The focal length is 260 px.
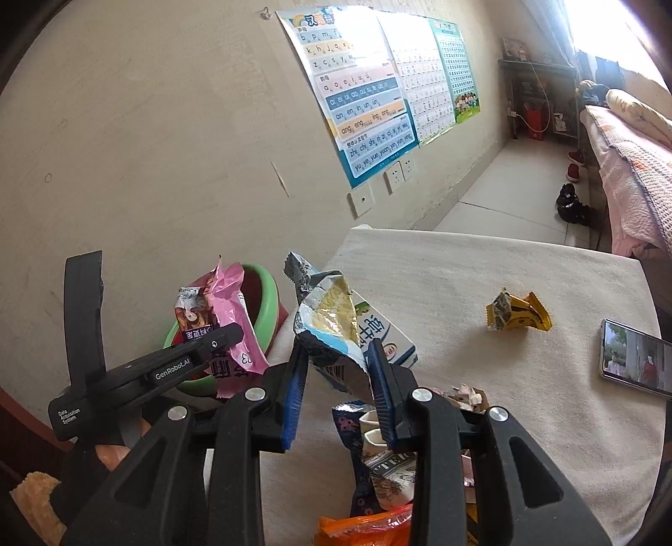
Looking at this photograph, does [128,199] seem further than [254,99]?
No

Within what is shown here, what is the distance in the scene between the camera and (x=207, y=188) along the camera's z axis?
1.573 ft

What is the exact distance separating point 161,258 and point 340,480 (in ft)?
1.72

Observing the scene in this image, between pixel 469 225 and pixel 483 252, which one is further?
pixel 469 225

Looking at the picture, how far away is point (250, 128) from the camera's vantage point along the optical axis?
1.590 feet

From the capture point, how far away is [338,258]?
423 millimetres

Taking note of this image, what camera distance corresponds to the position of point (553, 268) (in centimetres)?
25.7

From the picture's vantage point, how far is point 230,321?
22.5 centimetres

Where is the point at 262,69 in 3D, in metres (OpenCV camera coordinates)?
(-0.170, -0.497, 0.430)

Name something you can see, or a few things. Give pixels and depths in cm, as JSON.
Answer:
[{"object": "table", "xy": [525, 261], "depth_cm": 28.5}]

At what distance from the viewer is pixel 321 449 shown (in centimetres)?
22.1

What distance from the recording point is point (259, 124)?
0.49 m

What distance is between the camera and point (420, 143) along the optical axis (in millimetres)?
867

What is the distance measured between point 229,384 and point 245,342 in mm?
45

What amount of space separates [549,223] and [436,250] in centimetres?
100.3

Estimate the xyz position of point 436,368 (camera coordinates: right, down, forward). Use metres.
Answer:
(0.103, 0.088, 0.242)

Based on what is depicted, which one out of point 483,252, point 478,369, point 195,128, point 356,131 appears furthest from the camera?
point 356,131

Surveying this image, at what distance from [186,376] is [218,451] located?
0.337ft
